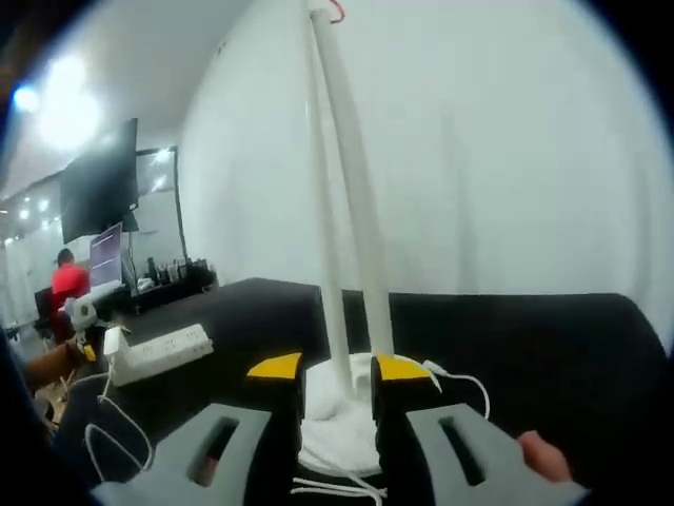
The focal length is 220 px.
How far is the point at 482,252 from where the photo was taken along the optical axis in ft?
1.052

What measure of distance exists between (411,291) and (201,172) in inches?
58.54

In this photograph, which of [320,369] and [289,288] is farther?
[289,288]

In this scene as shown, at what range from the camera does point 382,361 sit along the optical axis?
3.97 inches

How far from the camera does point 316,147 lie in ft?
0.428

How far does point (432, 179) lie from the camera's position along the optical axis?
0.354 m

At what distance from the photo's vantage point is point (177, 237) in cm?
214.2

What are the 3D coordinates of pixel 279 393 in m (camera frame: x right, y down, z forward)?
(-0.022, 0.051, 0.069)

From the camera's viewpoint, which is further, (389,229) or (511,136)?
(389,229)

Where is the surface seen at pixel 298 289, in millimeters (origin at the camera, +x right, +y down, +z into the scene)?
(-111, 94, 608)

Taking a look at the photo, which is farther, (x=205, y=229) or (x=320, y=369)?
(x=205, y=229)

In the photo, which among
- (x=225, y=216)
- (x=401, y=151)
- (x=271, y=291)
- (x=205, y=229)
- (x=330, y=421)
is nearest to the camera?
(x=330, y=421)

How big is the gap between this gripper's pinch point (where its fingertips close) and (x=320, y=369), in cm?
11.3

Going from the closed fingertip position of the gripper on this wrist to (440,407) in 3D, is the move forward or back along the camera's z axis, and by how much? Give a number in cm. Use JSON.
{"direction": "back", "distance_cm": 6.8}

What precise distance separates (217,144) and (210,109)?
376 millimetres

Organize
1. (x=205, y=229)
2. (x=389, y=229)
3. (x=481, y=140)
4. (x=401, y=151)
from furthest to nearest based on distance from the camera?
(x=205, y=229)
(x=389, y=229)
(x=401, y=151)
(x=481, y=140)

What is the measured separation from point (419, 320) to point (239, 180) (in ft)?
2.825

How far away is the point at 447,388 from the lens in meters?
0.155

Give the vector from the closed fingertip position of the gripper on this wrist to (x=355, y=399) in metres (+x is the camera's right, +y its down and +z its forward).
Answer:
(0.003, 0.065, 0.031)

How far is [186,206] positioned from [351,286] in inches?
79.80

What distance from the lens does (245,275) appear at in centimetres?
97.6

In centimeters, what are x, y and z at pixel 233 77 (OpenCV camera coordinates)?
(-53.6, -90.3, 76.8)

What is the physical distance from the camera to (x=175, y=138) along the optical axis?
1.875 metres

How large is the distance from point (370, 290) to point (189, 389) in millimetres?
254

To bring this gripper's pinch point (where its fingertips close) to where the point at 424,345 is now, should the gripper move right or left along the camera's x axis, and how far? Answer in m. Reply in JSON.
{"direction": "right", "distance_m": 0.092}

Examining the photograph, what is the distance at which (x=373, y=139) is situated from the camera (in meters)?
0.412

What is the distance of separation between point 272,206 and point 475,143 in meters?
0.611
